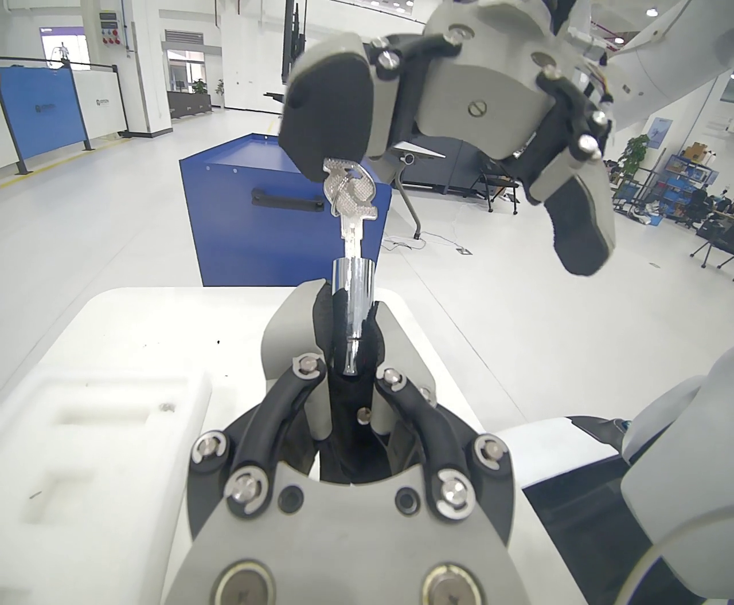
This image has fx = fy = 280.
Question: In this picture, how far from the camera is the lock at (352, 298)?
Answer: About 4.7 in from the camera.

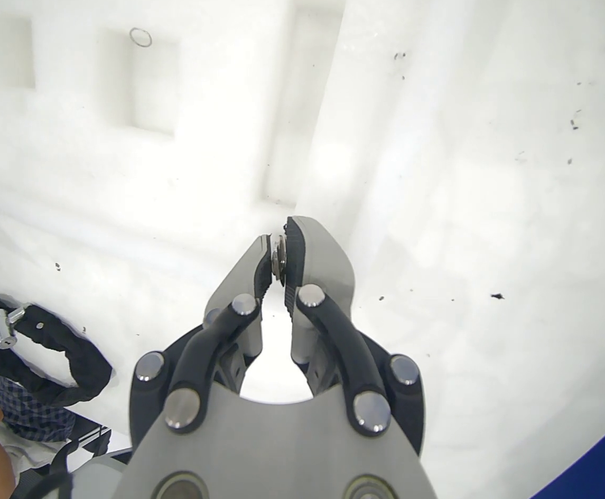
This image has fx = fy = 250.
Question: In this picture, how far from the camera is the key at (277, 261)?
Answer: About 4.7 in from the camera.

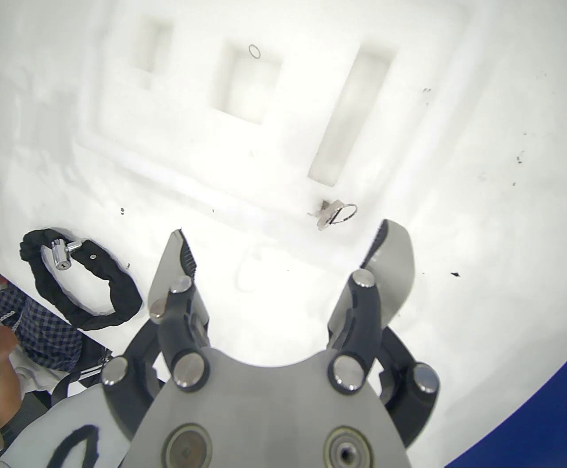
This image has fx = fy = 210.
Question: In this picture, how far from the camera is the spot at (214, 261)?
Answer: About 10.0 in from the camera.

